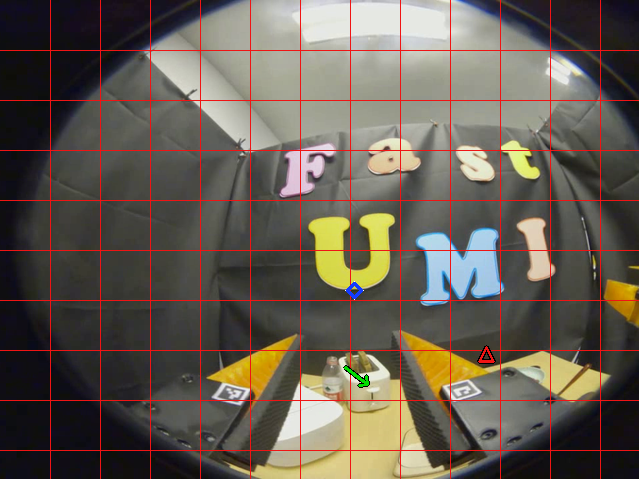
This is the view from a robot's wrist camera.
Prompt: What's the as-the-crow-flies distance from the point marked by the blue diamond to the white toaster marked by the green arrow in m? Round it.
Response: About 0.41 m.

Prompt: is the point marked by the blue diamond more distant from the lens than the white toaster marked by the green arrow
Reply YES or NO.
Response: YES.

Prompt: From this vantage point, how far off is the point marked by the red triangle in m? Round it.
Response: About 0.49 m.

